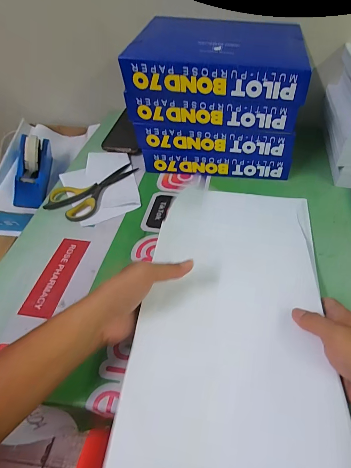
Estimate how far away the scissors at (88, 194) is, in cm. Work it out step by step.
Opposite edges: (45, 203), (138, 170)
Physical span parallel to the image plane ≈ 17.9 cm
Apparent span = √((138 − 45)² + (203 − 170)²) = 99 px
Focal length ≈ 280 px
Depth = focal length × physical span / apparent span = 280 × 17.9 / 99 = 50.6 cm
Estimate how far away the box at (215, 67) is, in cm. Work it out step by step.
Opposite edges: (118, 56), (311, 74)
Physical span parallel to the image plane ≈ 32.6 cm
Apparent span = √((311 − 118)² + (74 − 56)²) = 194 px
Depth = focal length × physical span / apparent span = 280 × 32.6 / 194 = 47.1 cm
